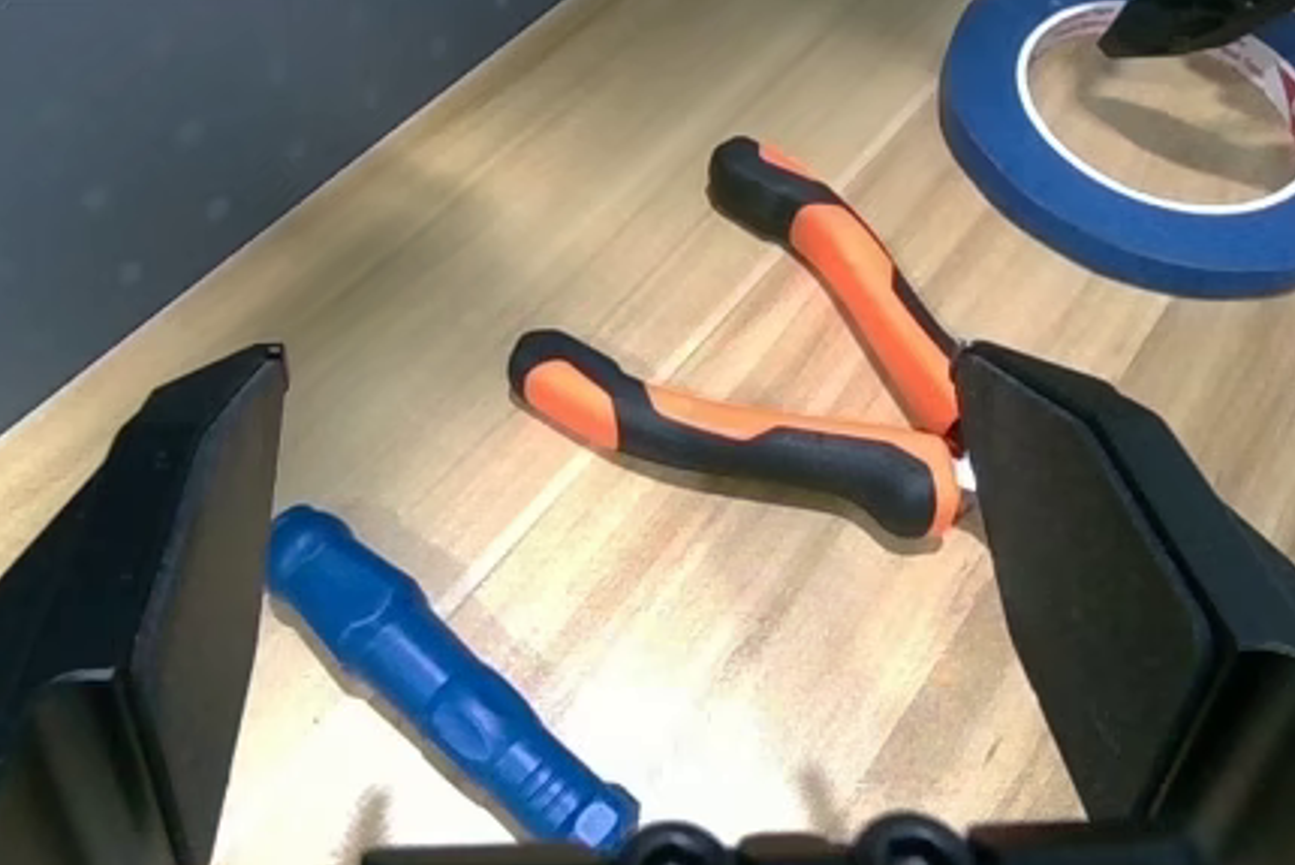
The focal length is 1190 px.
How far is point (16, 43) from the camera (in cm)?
21.0
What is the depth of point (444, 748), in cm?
21.6
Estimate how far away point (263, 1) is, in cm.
25.0
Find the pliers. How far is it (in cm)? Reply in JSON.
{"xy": [908, 477], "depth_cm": 25.0}
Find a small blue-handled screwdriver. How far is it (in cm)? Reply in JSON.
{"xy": [353, 598], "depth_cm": 22.6}
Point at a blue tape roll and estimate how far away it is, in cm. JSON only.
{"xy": [1263, 245], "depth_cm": 30.9}
